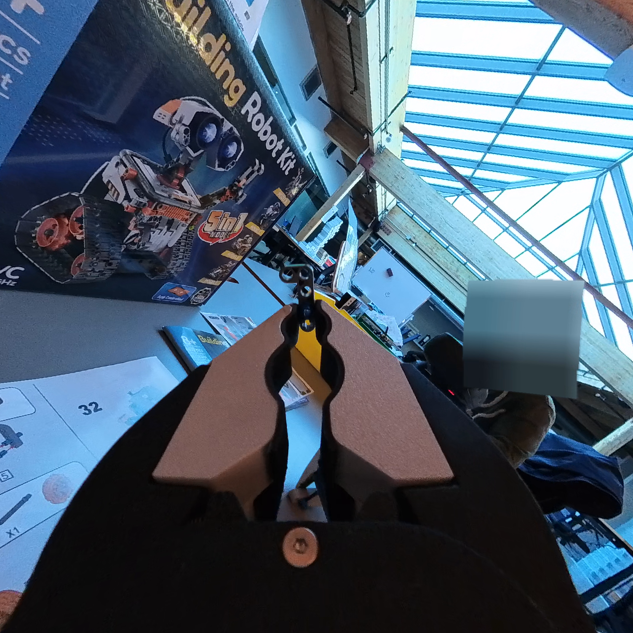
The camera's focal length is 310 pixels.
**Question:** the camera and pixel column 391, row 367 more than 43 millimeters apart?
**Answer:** yes

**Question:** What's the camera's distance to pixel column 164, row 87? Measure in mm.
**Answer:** 185 millimeters

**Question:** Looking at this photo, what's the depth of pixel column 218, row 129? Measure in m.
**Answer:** 0.232 meters

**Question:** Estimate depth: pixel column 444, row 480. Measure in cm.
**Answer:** 6.2 centimeters

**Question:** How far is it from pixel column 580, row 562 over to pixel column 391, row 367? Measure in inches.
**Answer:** 243.9 inches

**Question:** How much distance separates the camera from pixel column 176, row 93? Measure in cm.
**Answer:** 19.2 centimeters

